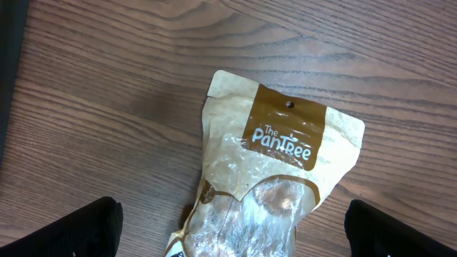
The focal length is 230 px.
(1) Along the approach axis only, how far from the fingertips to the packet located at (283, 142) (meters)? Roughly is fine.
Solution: 0.11
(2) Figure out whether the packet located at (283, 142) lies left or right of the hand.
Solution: right
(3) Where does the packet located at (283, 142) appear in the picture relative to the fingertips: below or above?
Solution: above
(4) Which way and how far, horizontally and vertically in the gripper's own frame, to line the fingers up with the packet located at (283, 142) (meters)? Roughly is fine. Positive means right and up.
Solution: 0.05, -0.03
